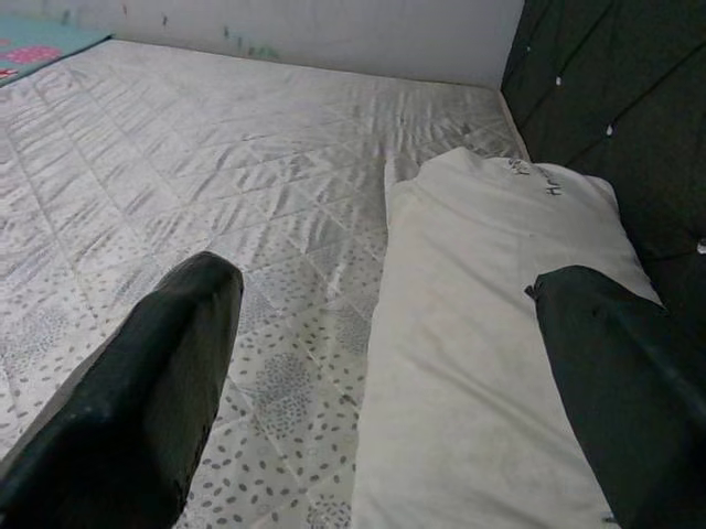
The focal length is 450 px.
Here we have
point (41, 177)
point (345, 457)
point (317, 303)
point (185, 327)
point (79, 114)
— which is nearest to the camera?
point (185, 327)

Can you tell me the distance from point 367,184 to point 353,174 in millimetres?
43

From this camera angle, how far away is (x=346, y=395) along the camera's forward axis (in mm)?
525

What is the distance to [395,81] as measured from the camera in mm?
1322

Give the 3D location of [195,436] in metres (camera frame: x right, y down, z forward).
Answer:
(-0.027, 0.030, 0.077)

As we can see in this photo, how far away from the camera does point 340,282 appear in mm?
666

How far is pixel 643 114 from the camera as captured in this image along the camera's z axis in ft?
2.056

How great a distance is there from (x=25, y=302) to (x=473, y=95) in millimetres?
1173

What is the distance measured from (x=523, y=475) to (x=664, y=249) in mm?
391

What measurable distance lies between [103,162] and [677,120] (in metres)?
0.921

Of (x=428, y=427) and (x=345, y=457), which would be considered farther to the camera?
(x=345, y=457)

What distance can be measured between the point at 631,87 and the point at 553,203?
26.5 centimetres

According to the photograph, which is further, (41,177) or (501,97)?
(501,97)

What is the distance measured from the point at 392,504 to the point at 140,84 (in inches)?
46.42

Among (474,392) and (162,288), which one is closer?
(162,288)

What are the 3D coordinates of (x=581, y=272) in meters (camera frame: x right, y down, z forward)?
(0.047, 0.003, 0.092)

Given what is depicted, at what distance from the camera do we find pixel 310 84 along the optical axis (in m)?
1.251

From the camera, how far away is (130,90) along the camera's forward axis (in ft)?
3.628

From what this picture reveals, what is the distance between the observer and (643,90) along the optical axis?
0.632m

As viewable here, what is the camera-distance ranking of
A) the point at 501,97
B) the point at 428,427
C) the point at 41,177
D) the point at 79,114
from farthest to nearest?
the point at 501,97, the point at 79,114, the point at 41,177, the point at 428,427

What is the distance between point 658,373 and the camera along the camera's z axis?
65 millimetres

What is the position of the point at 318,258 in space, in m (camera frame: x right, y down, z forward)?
(-0.056, -0.002, 0.698)

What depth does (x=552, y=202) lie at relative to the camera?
56.4 centimetres
